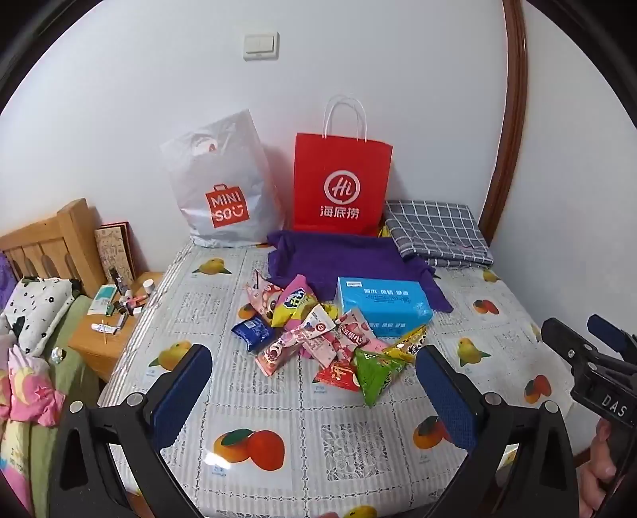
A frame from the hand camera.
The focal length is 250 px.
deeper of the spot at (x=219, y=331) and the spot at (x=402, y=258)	spot at (x=402, y=258)
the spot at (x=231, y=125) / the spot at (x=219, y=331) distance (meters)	0.38
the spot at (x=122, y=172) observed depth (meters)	0.54
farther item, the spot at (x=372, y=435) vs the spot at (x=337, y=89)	spot at (x=337, y=89)
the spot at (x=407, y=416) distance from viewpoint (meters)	0.27
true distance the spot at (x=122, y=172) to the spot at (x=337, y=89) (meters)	0.68
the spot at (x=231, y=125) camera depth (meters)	0.39
